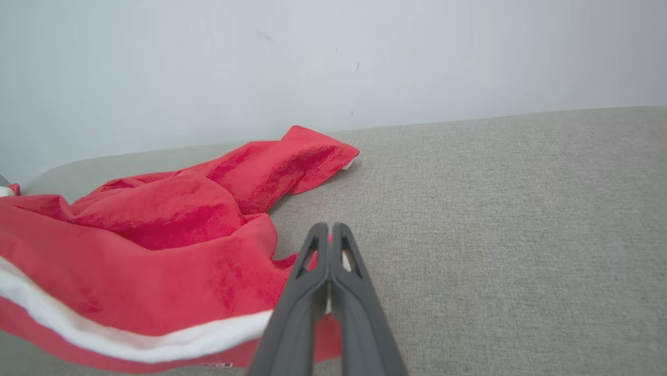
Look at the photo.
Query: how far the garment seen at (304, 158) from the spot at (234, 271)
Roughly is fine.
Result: 13 cm.
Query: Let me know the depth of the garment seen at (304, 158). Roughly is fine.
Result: 27 cm.
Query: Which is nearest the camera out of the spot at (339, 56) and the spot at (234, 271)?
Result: The spot at (234, 271).
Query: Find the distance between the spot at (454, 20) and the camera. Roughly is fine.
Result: 50 cm.
